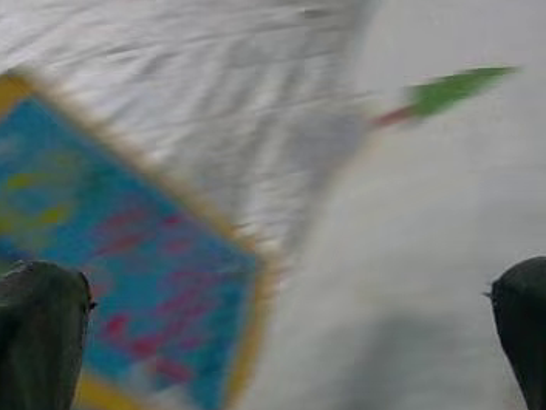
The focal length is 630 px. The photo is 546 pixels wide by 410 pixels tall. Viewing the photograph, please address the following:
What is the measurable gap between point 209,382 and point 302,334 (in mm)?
96

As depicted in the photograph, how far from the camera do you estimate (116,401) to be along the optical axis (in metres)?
0.267

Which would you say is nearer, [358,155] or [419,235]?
[419,235]

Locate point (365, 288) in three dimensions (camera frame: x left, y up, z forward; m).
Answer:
(-0.030, -0.027, 0.205)

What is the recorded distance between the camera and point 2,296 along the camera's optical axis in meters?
0.078

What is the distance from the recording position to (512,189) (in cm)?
20.6

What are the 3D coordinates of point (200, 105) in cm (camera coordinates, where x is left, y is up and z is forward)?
(6.5, 8.7, 56.5)

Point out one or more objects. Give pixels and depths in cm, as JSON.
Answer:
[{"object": "book", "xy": [101, 249], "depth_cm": 31.1}]

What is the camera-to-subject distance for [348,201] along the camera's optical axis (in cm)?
23.9

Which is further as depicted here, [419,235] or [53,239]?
[53,239]

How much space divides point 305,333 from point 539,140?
0.339ft

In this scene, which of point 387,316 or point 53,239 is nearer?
point 387,316

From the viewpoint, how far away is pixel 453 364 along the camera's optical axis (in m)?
0.185

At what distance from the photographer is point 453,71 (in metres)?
0.287

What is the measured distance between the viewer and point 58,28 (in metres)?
0.719

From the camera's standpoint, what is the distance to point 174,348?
0.299 meters

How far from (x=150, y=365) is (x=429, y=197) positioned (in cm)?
15.0

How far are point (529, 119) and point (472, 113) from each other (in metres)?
0.025
